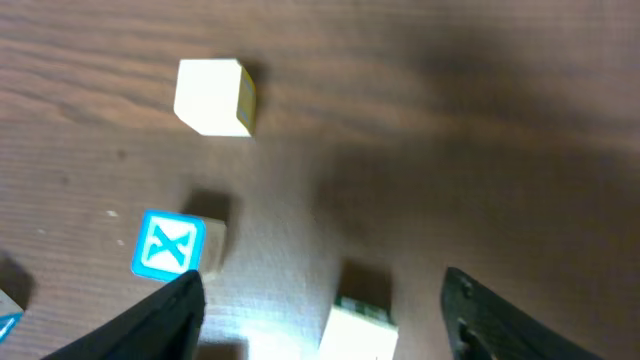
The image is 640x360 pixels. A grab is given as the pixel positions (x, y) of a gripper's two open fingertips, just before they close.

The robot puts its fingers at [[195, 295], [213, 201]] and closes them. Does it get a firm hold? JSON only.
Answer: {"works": true}

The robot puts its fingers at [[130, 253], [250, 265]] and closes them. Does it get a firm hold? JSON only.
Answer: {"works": true}

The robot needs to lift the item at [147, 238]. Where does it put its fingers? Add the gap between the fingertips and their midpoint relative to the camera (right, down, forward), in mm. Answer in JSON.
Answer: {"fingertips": [[189, 294], [209, 201]], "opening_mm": 48, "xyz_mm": [-62, 36, 170]}

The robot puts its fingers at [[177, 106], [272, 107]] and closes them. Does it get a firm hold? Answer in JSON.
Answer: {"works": true}

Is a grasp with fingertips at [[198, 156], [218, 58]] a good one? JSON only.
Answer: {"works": true}

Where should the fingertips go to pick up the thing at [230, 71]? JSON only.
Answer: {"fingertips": [[157, 104], [294, 107]]}

